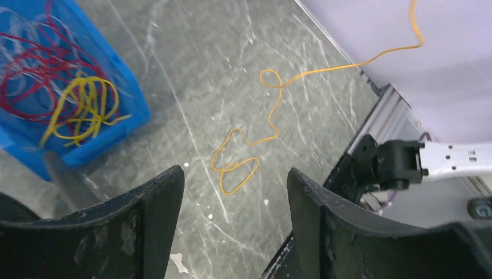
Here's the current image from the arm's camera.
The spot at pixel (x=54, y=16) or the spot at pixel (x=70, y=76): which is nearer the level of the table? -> The spot at pixel (x=70, y=76) is lower.
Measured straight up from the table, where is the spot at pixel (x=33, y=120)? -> It's 1.6 cm up.
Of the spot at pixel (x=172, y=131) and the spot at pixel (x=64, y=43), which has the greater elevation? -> It's the spot at pixel (x=64, y=43).
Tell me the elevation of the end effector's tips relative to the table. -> I'd estimate 28.5 cm.
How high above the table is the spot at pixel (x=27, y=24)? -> It's 3.6 cm up.
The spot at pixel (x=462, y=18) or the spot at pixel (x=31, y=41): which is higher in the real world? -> It's the spot at pixel (x=462, y=18).
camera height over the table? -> It's 42.5 cm up.
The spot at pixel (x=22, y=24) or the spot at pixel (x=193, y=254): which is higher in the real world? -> It's the spot at pixel (x=22, y=24).
